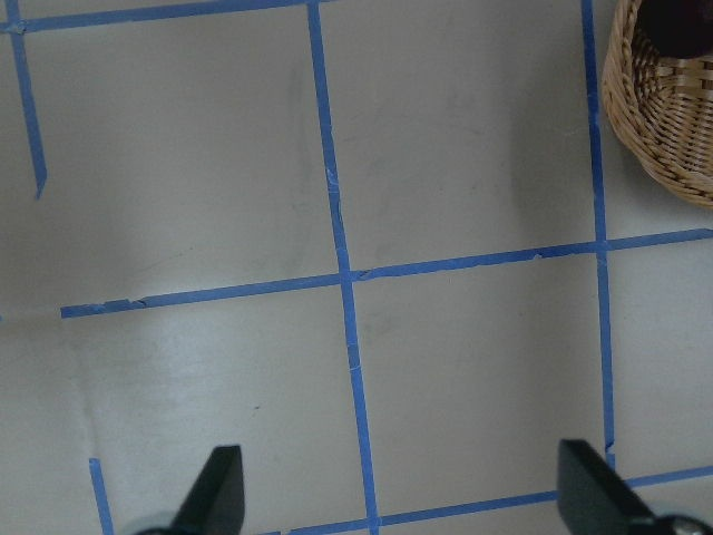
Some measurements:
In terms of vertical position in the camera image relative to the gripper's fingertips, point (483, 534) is further down.
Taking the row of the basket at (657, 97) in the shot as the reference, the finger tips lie below it.
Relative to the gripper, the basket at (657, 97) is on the right.
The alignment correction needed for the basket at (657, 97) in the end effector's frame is 9.6 in right and 6.9 in up.
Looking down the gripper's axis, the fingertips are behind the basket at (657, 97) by 12.1 in.
